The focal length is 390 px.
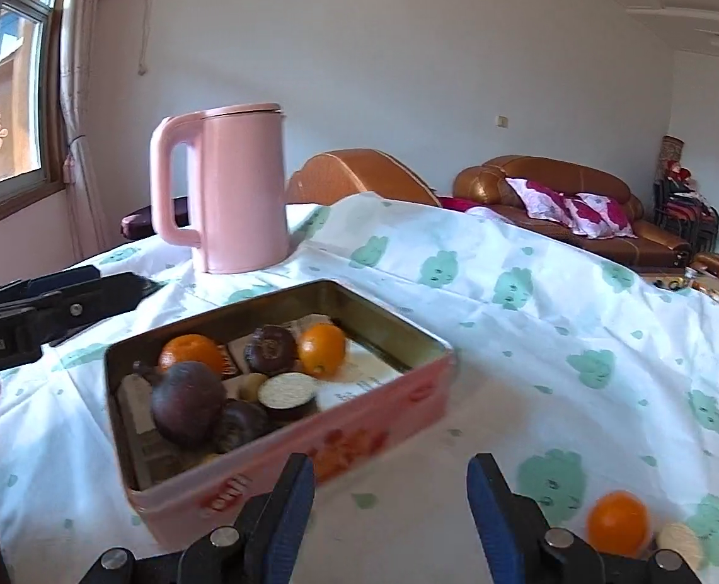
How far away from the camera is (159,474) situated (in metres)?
0.184

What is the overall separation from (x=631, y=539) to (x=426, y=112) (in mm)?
2764

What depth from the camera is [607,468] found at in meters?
0.186

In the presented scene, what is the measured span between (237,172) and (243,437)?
1.142ft

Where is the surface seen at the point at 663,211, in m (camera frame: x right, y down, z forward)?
(3.030, -0.997, 2.999)

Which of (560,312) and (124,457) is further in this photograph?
(560,312)

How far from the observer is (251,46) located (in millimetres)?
1980

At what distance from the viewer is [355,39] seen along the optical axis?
7.059ft

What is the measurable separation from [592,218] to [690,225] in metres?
1.566

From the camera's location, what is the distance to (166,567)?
0.060m

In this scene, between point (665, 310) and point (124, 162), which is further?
point (124, 162)

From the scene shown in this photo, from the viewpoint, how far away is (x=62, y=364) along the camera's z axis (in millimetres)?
282

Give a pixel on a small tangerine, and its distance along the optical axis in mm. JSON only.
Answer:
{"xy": [617, 523], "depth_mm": 124}

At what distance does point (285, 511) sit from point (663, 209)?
4.369 metres

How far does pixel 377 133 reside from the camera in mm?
2459

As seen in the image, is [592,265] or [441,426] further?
[592,265]

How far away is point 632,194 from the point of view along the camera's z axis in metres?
2.999

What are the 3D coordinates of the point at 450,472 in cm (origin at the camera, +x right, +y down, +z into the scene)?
(5.0, 9.9, 19.4)
